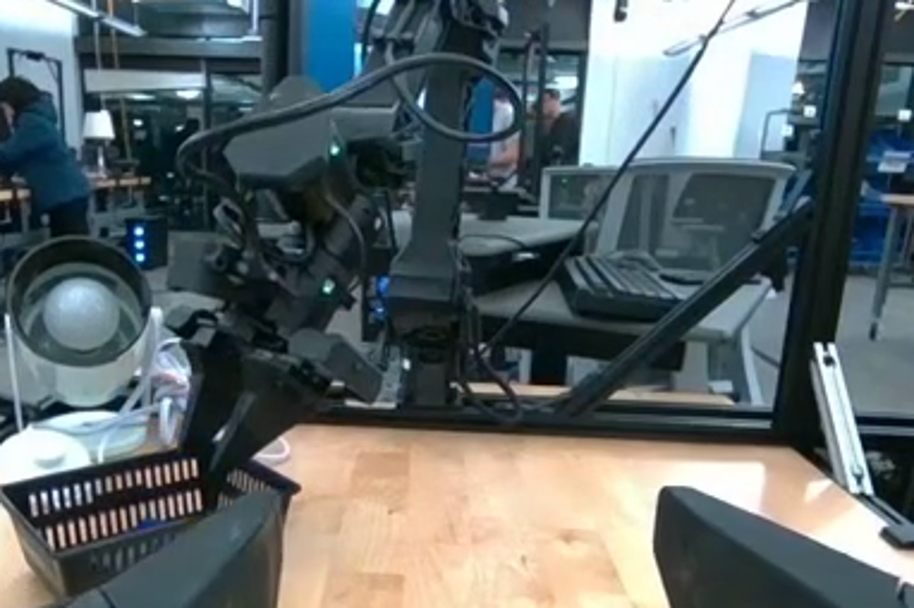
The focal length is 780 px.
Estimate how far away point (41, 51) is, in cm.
507.2
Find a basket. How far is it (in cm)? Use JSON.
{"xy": [96, 515], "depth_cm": 51.6}
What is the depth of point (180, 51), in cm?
516.1
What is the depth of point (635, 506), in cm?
61.6
